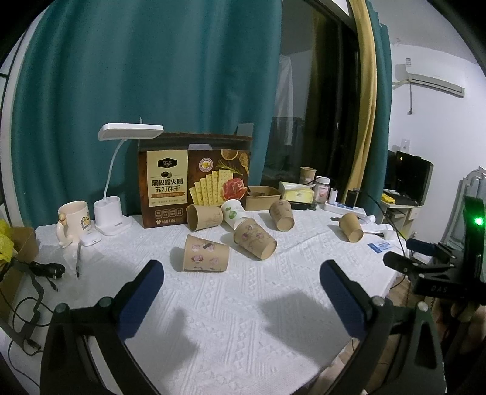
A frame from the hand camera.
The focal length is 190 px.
Q: How about the printed brown cup at 250,235, does it exceed 15 centimetres across? True or false?
A: False
Q: What's the overall length of the printed brown cup at 250,235?
A: Approximately 10.0 centimetres
Q: Who's closer to the camera, the sticker-printed cup at 206,255 or the white desk lamp?
A: The sticker-printed cup
